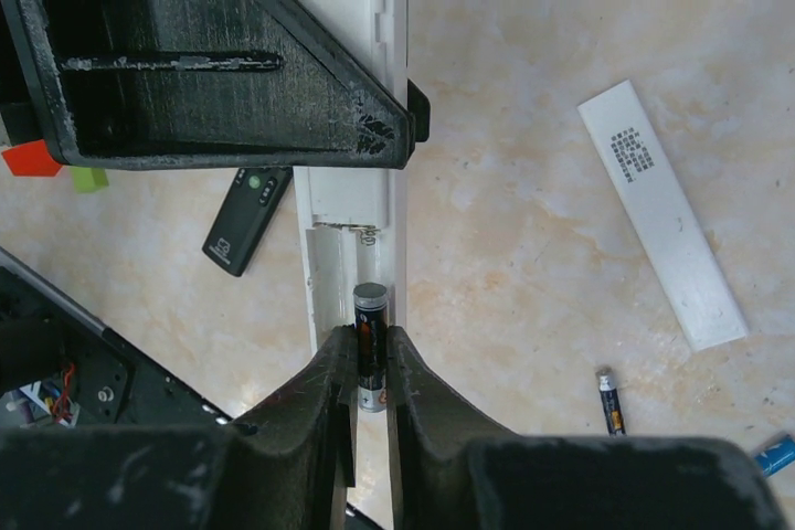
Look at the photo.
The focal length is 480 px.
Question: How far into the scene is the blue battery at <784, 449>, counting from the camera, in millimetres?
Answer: Roughly 250 millimetres from the viewpoint.

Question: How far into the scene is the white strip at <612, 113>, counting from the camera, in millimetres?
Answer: Roughly 260 millimetres from the viewpoint.

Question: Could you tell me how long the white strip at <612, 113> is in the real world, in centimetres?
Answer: I'd guess 15.0 centimetres.

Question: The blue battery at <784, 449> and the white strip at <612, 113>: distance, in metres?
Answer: approx 0.201 metres

